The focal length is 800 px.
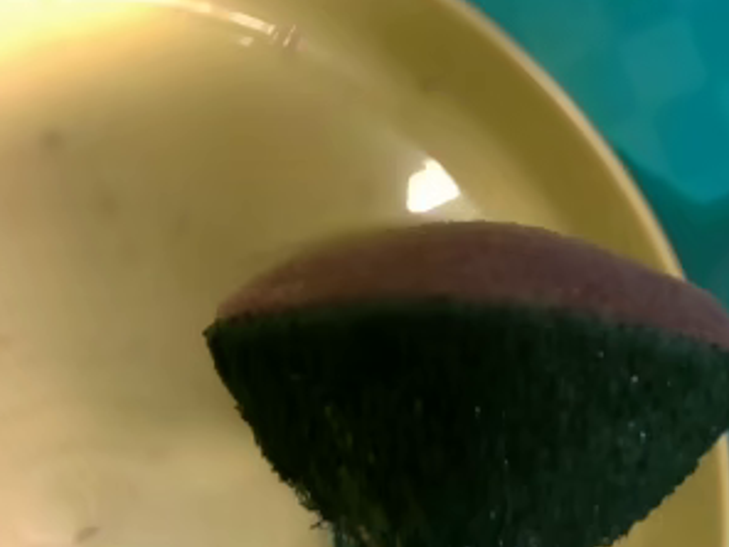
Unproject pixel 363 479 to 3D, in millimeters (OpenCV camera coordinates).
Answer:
(0, 18, 69)

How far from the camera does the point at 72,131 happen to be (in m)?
0.119

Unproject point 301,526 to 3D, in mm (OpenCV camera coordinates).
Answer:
(-9, 39, 124)

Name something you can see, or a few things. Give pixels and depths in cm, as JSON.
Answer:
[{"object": "sponge", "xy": [479, 410], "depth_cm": 6.6}]

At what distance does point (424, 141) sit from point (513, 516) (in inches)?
2.58

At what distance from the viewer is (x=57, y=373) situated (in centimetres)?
12.1

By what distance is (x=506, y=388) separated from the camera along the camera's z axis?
66mm

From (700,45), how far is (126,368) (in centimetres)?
10.1

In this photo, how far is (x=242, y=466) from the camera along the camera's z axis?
12.3cm

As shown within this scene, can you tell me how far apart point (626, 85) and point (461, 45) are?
3.0 cm

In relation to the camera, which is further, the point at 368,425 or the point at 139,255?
the point at 139,255

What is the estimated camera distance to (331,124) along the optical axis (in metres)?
0.119

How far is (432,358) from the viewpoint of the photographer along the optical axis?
2.64 inches

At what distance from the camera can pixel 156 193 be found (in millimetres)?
120

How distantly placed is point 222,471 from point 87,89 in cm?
5.9

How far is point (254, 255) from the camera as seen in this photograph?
4.75 inches

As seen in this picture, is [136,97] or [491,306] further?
[136,97]
